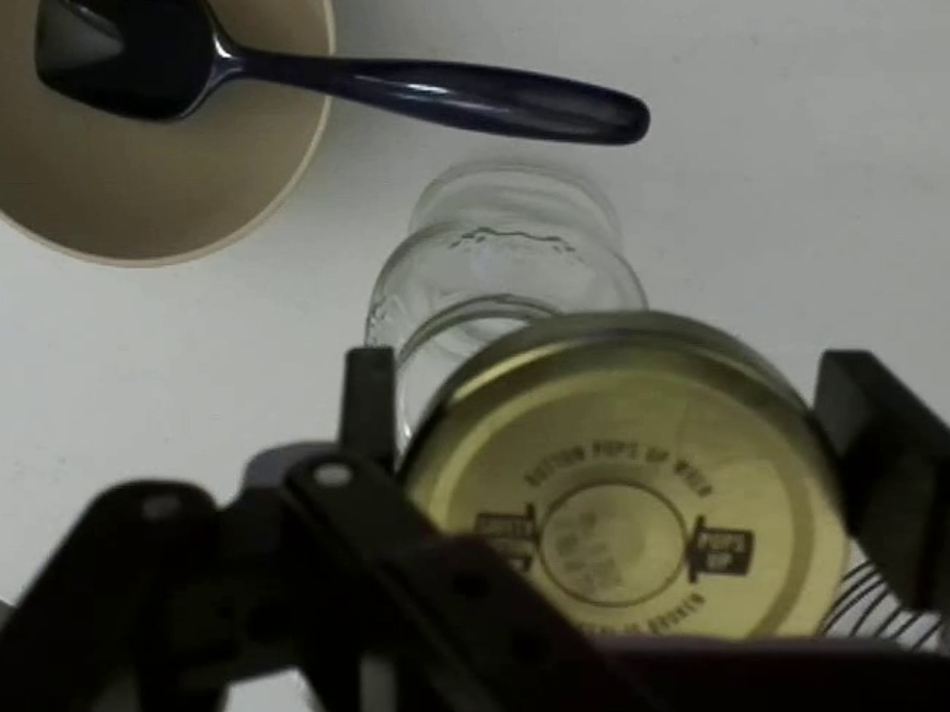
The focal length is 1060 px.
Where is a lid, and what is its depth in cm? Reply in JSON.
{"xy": [615, 544], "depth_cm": 15.0}
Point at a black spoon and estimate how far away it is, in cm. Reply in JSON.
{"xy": [361, 74], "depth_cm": 31.9}
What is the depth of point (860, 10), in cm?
38.7
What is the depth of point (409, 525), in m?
0.110
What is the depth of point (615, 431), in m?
0.147
